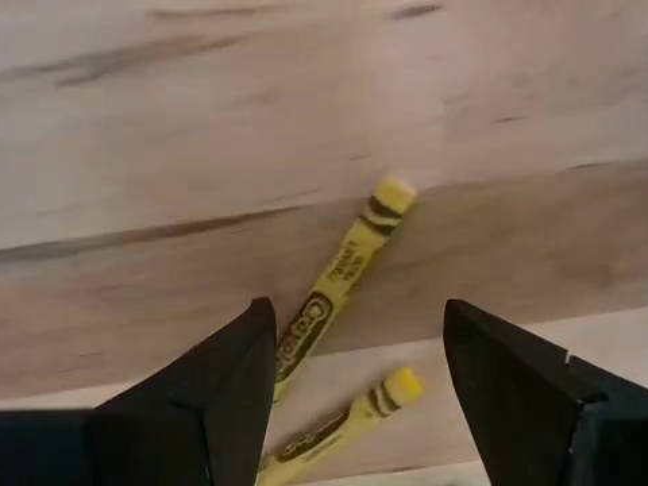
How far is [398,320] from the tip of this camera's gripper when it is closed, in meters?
0.014

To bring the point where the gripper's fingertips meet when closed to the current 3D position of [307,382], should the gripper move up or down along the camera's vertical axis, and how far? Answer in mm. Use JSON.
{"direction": "down", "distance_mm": 22}

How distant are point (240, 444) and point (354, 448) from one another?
78mm

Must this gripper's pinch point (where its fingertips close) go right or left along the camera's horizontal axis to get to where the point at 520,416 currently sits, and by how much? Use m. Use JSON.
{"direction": "right", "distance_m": 0.022}

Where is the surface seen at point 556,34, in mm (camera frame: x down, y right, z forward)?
(-43, 48, 89)

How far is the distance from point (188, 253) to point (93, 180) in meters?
0.026

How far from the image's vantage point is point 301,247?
107mm

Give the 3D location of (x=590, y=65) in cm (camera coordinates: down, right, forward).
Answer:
(-3.8, 5.7, 9.2)

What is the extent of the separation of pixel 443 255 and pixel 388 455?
7.5 centimetres

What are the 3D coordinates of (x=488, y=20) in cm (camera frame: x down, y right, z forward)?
(-4.5, 3.3, 8.7)

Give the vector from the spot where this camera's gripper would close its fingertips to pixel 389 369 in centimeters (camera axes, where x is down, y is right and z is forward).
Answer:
(1.8, 0.8, 1.7)

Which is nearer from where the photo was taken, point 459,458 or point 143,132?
point 143,132

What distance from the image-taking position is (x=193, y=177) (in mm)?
98

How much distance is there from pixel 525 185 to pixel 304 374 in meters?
0.077

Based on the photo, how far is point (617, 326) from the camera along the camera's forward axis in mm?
125

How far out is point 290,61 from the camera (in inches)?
3.47

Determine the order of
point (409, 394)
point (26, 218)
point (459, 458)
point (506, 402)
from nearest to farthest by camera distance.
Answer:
point (506, 402), point (26, 218), point (409, 394), point (459, 458)

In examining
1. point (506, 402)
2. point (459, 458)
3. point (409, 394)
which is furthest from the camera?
point (459, 458)

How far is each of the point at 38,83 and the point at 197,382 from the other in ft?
0.226

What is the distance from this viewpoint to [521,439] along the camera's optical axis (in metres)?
0.072

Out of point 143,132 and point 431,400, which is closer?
point 143,132

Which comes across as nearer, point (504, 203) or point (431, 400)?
point (504, 203)

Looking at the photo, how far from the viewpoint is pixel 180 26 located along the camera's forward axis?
0.084m

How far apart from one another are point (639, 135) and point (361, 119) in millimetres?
65

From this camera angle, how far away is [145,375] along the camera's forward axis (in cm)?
12.2

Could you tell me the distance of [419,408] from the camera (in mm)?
134

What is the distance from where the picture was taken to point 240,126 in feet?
0.306
